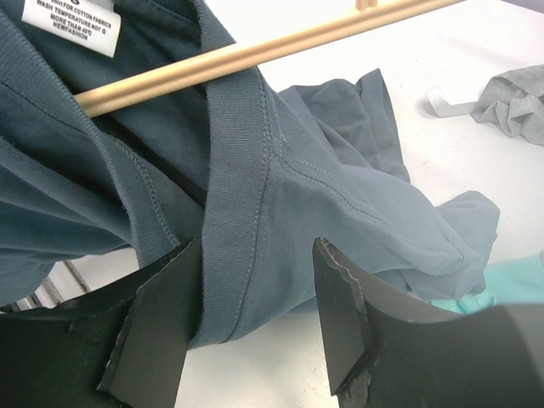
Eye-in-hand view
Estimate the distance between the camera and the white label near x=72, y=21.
4.3 inches
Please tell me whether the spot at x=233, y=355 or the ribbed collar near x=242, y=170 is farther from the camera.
the spot at x=233, y=355
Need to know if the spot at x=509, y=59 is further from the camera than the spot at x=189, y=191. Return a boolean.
true
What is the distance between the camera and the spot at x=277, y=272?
6.1 inches
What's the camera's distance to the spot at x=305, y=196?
5.8 inches
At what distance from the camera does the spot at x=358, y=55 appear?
18.9 inches
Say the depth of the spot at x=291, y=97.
16.2 inches
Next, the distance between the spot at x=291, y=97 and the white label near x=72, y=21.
12.8 inches
